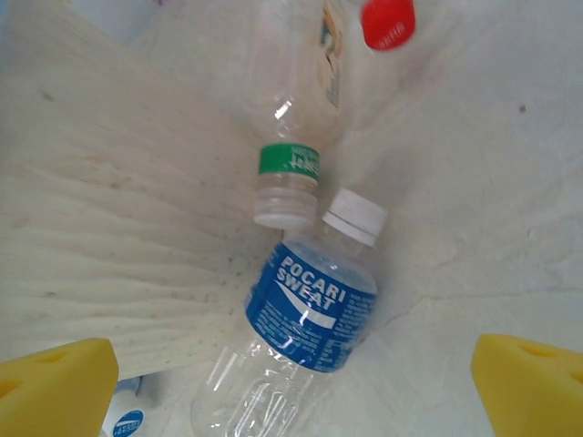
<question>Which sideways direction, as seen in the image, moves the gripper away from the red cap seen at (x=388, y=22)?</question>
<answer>left</answer>
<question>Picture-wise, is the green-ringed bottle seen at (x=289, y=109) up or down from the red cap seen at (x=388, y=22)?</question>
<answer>down</answer>
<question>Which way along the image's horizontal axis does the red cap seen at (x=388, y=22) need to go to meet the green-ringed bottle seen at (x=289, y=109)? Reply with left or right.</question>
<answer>left</answer>
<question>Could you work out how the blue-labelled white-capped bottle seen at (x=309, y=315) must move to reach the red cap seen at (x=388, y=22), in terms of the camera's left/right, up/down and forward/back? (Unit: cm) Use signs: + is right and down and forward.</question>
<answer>+4.7, -15.8, +3.1</answer>
